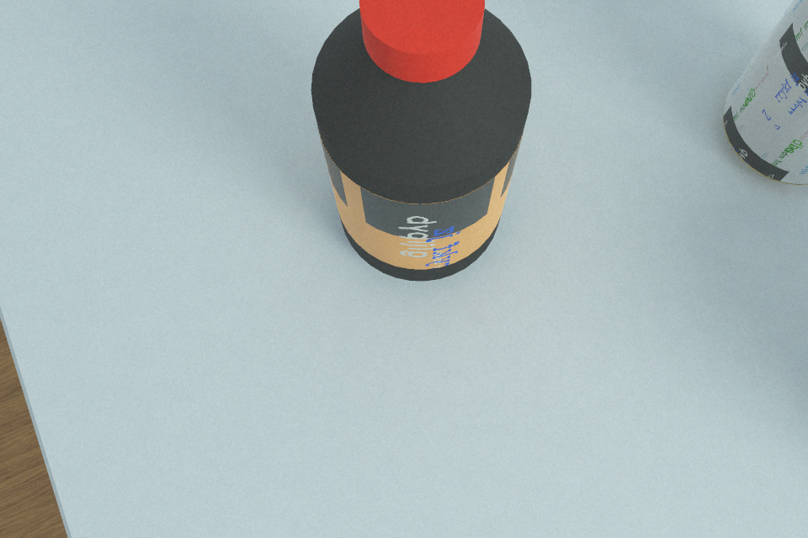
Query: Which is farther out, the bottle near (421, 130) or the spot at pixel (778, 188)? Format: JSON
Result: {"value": "spot at pixel (778, 188)"}
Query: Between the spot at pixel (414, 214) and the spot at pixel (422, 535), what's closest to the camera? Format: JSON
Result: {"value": "spot at pixel (414, 214)"}
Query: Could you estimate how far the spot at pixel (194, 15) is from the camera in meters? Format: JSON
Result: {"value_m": 0.348}
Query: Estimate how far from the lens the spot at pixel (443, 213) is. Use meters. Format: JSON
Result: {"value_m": 0.246}
